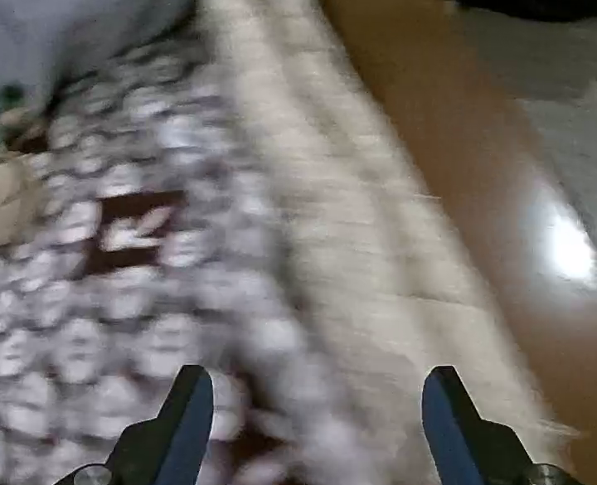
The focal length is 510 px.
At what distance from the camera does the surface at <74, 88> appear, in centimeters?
33.9 cm

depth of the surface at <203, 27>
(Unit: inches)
11.4 in

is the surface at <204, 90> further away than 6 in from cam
yep

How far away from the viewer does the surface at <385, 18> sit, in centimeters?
28.8 cm

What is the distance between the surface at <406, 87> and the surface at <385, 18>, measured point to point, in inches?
2.8 in

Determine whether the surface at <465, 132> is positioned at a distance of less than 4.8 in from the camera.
nope

